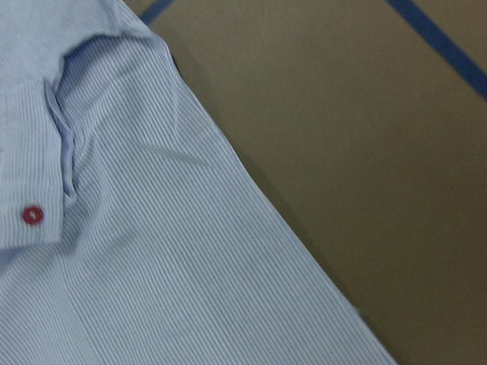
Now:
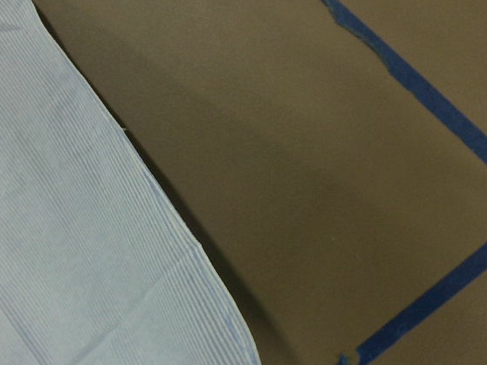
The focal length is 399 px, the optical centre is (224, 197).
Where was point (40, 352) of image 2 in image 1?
out of view
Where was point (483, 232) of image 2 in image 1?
out of view
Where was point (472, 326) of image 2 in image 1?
out of view
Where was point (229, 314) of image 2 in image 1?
out of view
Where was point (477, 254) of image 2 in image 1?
out of view
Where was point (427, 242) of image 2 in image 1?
out of view
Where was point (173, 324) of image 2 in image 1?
out of view
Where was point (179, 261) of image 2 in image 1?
out of view
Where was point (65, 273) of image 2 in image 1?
out of view
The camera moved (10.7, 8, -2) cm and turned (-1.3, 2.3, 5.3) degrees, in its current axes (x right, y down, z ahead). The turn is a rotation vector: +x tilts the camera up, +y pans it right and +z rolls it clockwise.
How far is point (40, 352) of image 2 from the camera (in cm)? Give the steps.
Match in image 1: out of view, so can't triangulate
Estimated depth ~ 25.6 cm
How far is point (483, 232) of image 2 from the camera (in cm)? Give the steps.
Match in image 1: out of view, so can't triangulate
Estimated depth ~ 19.9 cm
